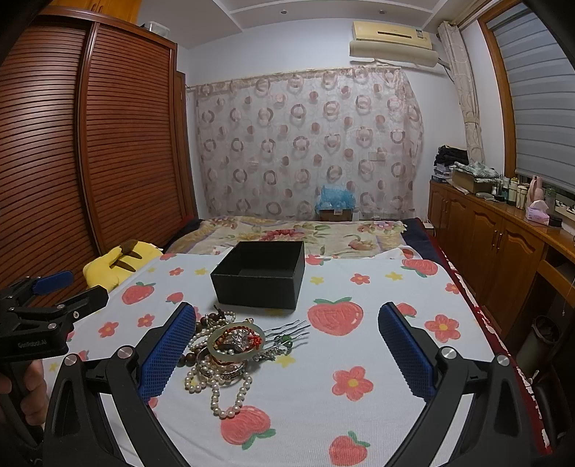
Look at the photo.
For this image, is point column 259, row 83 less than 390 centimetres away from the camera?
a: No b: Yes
b
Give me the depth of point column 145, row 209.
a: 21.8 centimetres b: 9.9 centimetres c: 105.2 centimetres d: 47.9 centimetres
c
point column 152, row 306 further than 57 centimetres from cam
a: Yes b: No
b
